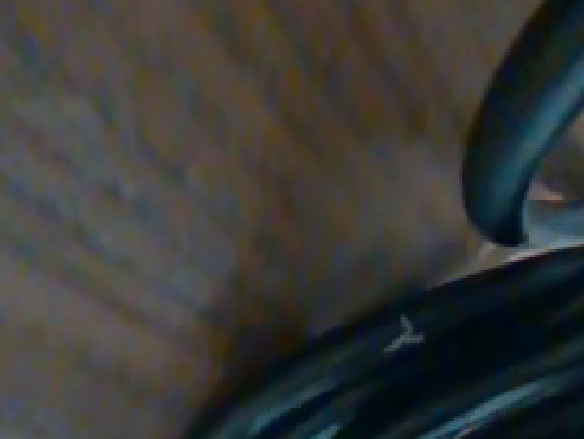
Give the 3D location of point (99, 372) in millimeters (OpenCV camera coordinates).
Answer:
(-15, 13, 72)

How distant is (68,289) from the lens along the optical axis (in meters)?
0.064

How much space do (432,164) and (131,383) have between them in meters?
0.033

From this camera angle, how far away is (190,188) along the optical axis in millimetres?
64

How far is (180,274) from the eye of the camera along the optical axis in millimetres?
70

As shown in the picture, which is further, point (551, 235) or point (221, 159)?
point (551, 235)

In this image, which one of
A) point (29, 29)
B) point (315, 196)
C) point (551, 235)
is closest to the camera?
point (29, 29)

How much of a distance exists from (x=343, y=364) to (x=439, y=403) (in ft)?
0.038

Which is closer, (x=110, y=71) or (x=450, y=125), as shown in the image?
(x=110, y=71)

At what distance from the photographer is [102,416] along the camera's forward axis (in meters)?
0.076

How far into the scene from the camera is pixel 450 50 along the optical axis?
0.069 metres

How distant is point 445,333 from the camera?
0.090 metres

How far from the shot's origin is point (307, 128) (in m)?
0.067

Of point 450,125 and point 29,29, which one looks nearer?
point 29,29

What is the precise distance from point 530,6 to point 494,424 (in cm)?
4.5

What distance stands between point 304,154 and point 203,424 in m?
0.032

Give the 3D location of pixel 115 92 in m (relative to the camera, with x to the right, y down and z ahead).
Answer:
(-0.010, -0.008, 0.056)

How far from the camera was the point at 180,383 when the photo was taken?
3.11 inches

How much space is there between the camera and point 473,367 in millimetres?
88

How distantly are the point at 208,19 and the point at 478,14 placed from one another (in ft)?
0.079

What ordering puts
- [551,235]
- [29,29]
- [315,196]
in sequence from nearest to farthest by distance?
[29,29], [315,196], [551,235]

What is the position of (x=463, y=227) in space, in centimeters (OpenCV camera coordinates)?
(1.8, 0.1, 8.9)
